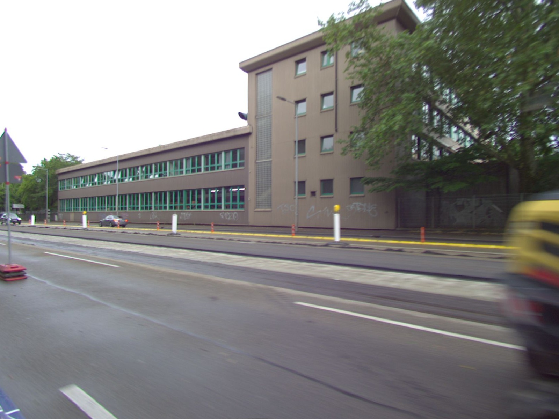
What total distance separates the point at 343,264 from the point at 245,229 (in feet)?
82.0

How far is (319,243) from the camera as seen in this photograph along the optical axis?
52.9 ft

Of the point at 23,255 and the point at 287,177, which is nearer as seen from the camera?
the point at 23,255

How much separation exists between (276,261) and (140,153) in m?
44.0

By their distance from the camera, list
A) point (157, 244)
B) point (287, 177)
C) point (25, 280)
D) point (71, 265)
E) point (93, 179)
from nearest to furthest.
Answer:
1. point (25, 280)
2. point (71, 265)
3. point (157, 244)
4. point (287, 177)
5. point (93, 179)

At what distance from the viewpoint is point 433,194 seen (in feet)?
89.0

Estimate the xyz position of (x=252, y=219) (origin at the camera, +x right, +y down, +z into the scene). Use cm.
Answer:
(-273, 98, 3539)

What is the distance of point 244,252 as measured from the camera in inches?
492

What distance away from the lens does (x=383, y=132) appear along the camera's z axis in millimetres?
22951

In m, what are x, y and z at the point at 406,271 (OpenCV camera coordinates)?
(3.03, 1.45, 8.55)

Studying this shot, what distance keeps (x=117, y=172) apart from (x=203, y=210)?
2257 cm

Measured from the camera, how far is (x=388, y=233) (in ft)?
83.8

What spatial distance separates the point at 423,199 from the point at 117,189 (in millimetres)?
39440

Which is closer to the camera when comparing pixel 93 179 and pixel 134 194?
pixel 134 194

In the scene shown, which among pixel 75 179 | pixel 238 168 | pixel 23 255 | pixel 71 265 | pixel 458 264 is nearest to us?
pixel 458 264

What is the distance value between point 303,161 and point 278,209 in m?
5.01

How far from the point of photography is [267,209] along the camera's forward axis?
3448cm

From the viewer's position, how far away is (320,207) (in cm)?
3039

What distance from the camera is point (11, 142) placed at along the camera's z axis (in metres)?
7.96

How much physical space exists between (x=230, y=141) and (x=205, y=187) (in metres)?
6.25

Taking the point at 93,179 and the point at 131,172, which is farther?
the point at 93,179

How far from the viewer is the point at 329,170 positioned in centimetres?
2996

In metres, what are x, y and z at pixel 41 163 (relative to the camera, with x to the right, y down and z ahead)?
(-50.61, -9.49, 71.41)
